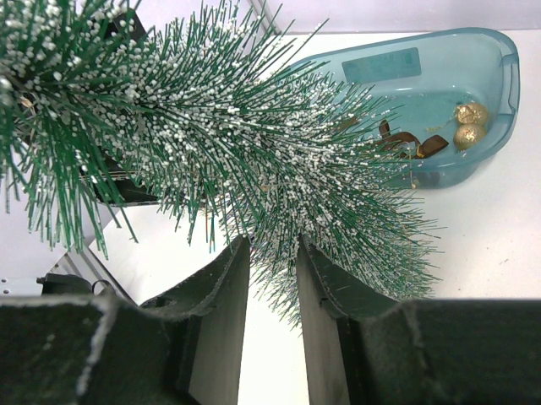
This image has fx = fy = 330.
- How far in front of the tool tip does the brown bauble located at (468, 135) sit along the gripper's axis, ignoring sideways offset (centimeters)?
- 25.5 cm forward.
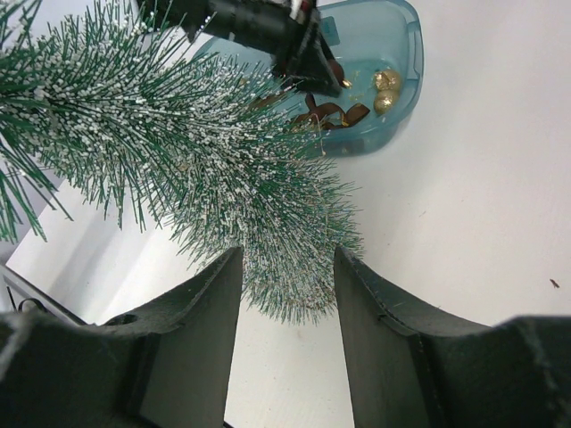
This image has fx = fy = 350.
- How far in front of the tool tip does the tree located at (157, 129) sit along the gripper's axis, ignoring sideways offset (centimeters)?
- 2.2 cm forward.
